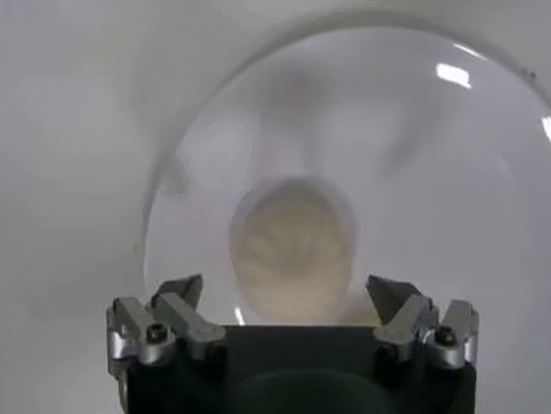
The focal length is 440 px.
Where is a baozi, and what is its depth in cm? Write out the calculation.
Pixel: (294, 250)
Edge pixels: (229, 250), (353, 250)
Span in the image = 353 − 229 = 124 px
True span ≈ 8.7 cm
Depth = focal length × true span / span in the image = 440 × 8.7 / 124 = 30.9 cm
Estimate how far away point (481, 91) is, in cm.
30.1
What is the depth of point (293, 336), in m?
0.159
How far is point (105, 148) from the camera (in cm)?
29.9
